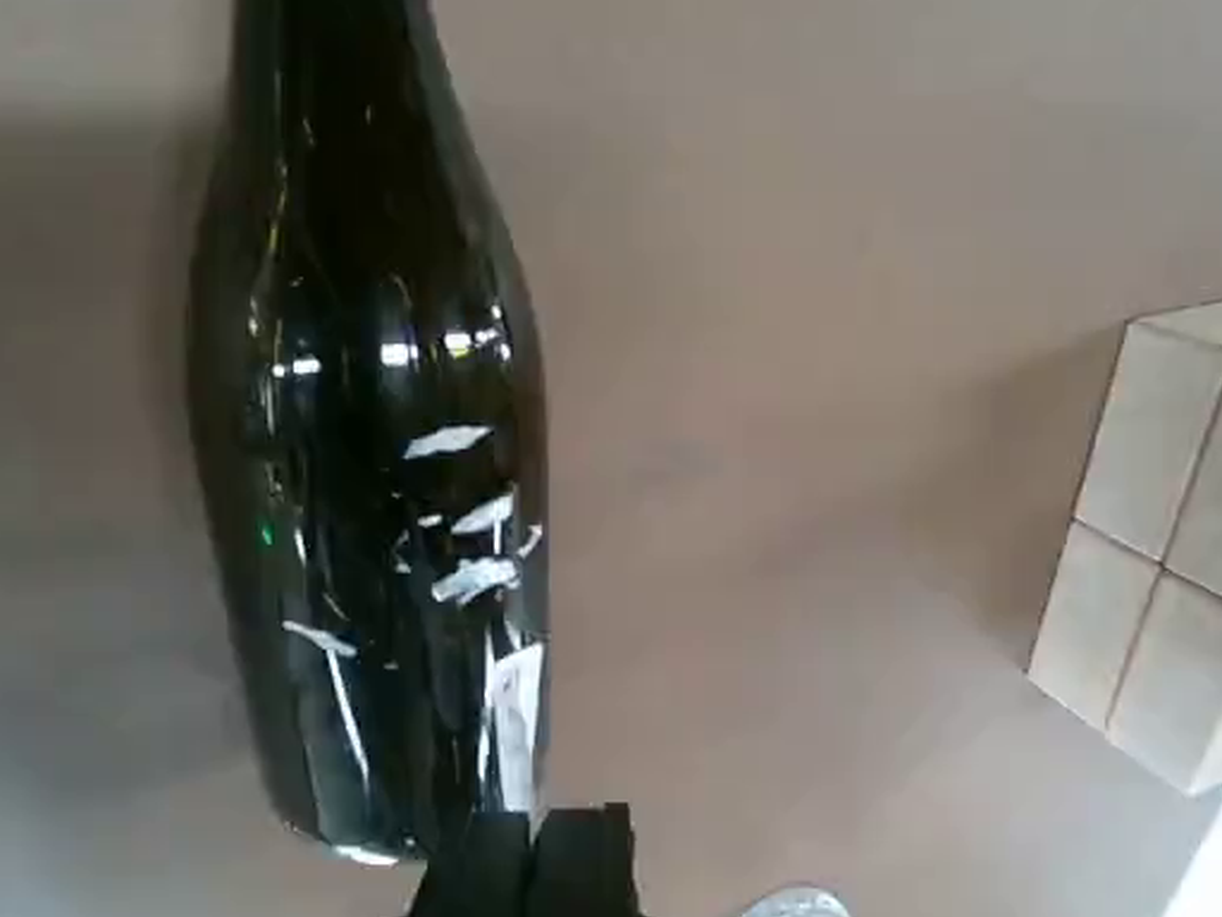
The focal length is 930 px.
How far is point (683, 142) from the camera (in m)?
0.271
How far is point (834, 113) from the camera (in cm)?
28.8
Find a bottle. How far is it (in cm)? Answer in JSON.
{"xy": [363, 357], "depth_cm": 18.8}
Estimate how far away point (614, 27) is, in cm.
24.7
